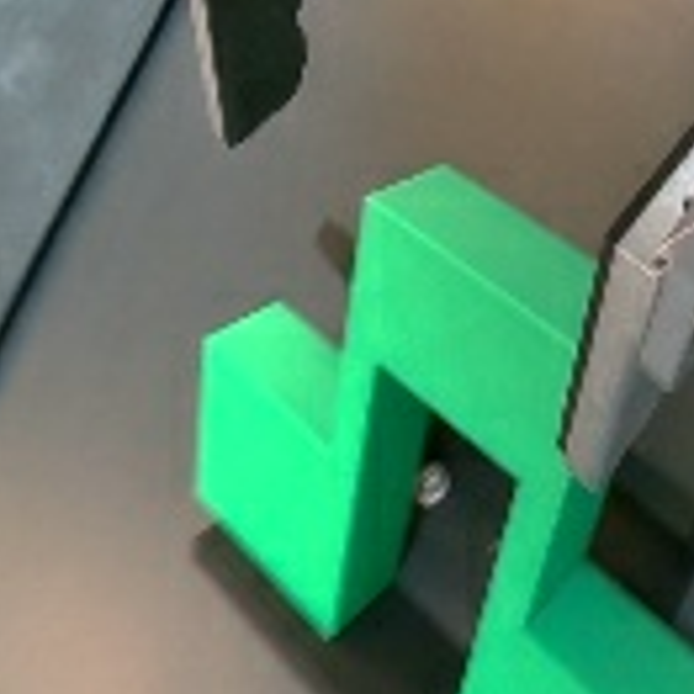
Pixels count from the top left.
distance camera point (x=198, y=124)
Report lengths in cm. A rough figure will do.
Answer: 34cm
What's the z-distance of point (x=299, y=299) from the camera? Report lengths in cm. A rough figure will do.
Answer: 30cm
Please tell me the depth of point (x=294, y=362) as seen from the camera. Report lengths in cm. A rough figure will do.
Answer: 24cm
Tell me the distance from the camera to point (x=76, y=172). Report lengths in cm. A rough figure will do.
Answer: 36cm
